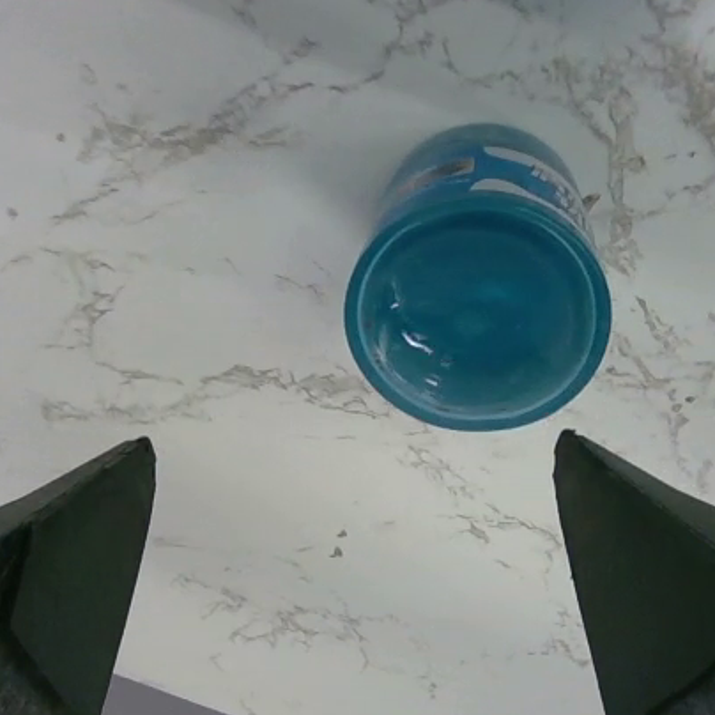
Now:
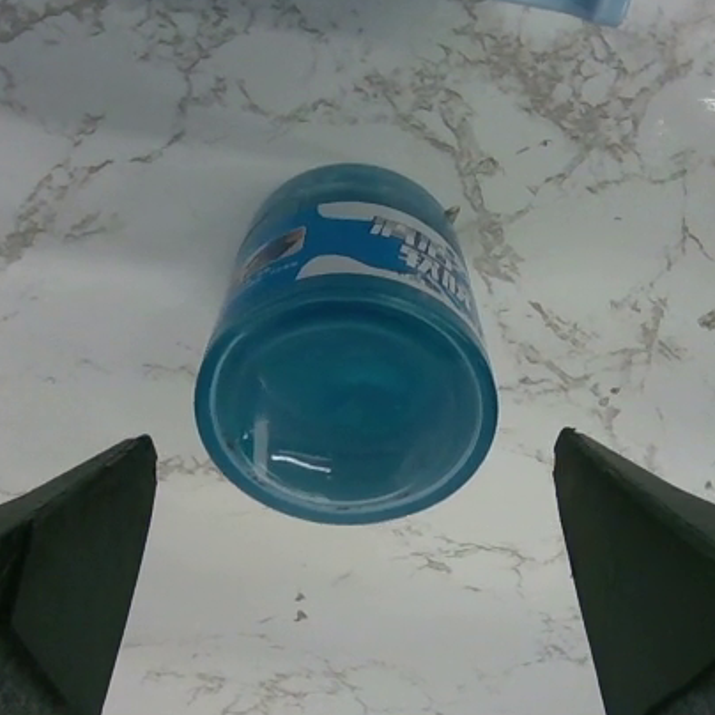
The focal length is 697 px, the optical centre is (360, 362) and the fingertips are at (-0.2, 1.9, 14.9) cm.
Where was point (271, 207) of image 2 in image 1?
[435, 145]
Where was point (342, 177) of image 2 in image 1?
[507, 134]
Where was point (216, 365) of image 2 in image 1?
[380, 248]
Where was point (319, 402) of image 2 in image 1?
[454, 304]
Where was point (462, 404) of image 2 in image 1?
[583, 340]
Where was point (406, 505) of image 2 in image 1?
[499, 420]
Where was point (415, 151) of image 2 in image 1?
[576, 135]
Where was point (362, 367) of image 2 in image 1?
[503, 281]
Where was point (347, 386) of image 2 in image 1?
[482, 296]
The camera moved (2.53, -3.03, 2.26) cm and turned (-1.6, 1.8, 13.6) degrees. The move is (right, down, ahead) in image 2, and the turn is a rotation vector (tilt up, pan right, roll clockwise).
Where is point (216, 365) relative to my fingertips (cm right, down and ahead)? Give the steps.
Same point in image 1: (380, 248)
Lens distortion: small
Without the rotation = (380, 248) rotated by (1.6, -1.8, -13.6) degrees = (329, 229)
Parallax in y = 229 - 365 = -136 px
Pixels from centre = 229 - 362 = -133 px
Depth = (focal length × move down - pixels from centre × move ahead) / parallax = (697 × (-3.03) - (-133) × 2.26) / (-136) = (-2111.91 - (-300.58)) / (-136) = -1811.33 / (-136) = 13.3 cm
Right of the camera = (x - centre x) × depth / focal length = (216 - 360) × 13.3 / 697 = -2.7 cm
Down from the camera = (y - centre y) × depth / focal length = (365 - 362) × 13.3 / 697 = 0.1 cm
From the fingertips = (right, down, depth) - fingertips = (-2.7, 0.1, 13.3) - (-0.2, 1.9, 14.9) = (-2.5, -1.8, -1.6) cm
Between the fingers? no
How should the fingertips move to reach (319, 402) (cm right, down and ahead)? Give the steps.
Same point in image 1: (454, 304)
Lens distortion: small
Without the rotation = (454, 304) rotated by (1.6, -1.8, -13.6) degrees = (414, 267)
Parallax in y = 267 - 402 = -135 px
Pixels from centre = 267 - 362 = -95 px
Depth = (focal length × move down - pixels from centre × move ahead) / parallax = (697 × (-3.03) - (-95) × 2.26) / (-135) = (-2111.91 - (-214.7)) / (-135) = -1897.21 / (-135) = 14.1 cm
Right of the camera = (x - centre x) × depth / focal length = (319 - 360) × 14.1 / 697 = -0.8 cm
Down from the camera = (y - centre y) × depth / focal length = (402 - 362) × 14.1 / 697 = 0.8 cm
From the fingertips = (right, down, depth) - fingertips = (-0.8, 0.8, 14.1) - (-0.2, 1.9, 14.9) = (-0.6, -1.1, -0.8) cm
Between the fingers? maybe
